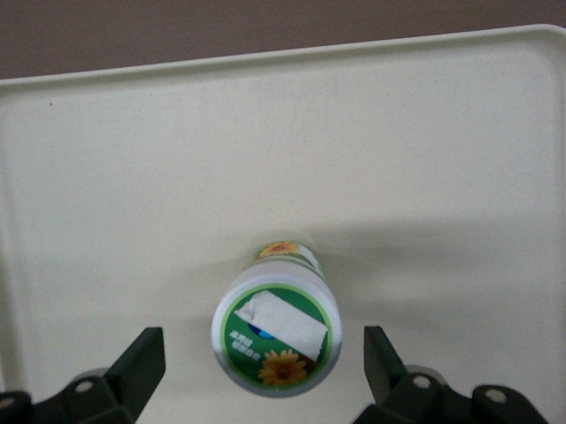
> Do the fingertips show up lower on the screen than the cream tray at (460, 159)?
Yes.
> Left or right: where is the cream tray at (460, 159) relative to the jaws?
Right.
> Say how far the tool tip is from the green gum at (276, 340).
Roughly 1.5 centimetres.
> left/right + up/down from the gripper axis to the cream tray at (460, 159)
11.8 centimetres to the right / 7.9 centimetres up.
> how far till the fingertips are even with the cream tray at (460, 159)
Roughly 6.9 centimetres.
